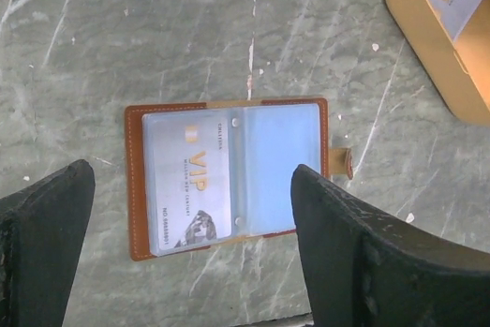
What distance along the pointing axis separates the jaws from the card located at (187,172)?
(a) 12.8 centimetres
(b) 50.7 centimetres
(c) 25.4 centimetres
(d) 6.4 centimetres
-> d
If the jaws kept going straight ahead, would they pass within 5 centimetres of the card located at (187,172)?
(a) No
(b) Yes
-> a
